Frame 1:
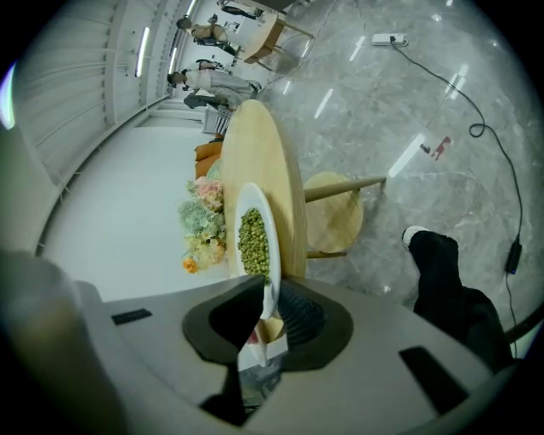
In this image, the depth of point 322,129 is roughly 81.1 centimeters.
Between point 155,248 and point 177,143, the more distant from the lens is point 177,143.
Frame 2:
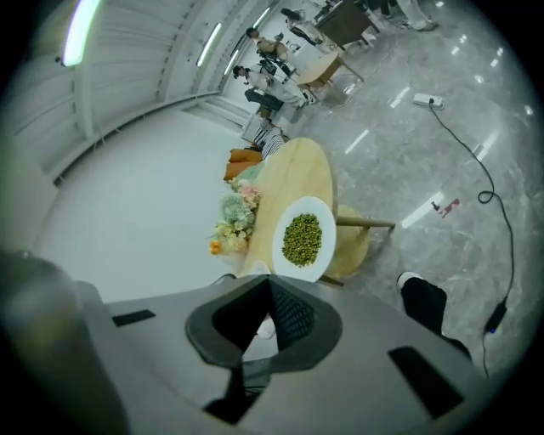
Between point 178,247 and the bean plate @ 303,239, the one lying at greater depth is point 178,247.
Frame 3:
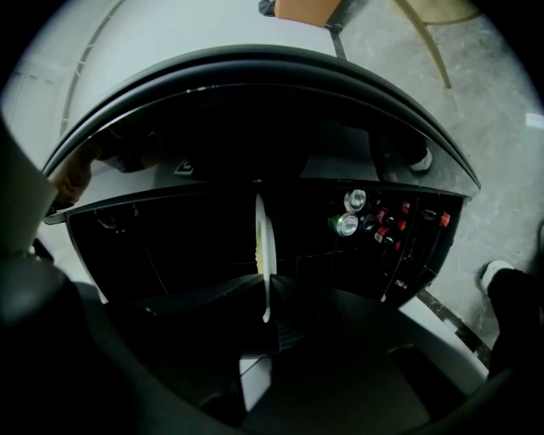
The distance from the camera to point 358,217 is 28.0 centimeters.
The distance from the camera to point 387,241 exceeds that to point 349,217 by 5.4 centimeters.
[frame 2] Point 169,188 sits 109.3 centimeters from the camera.
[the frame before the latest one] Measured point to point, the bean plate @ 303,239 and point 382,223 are 57.1 centimeters apart.
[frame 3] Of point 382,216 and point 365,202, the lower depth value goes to point 365,202.
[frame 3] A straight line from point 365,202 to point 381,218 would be 15.4 centimeters long.
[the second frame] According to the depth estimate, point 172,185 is 112.3 centimeters from the camera.
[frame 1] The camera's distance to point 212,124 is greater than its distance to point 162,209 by 114.0 centimeters.
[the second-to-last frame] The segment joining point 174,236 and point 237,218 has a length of 84.9 centimeters.
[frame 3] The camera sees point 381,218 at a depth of 33.5 centimeters.
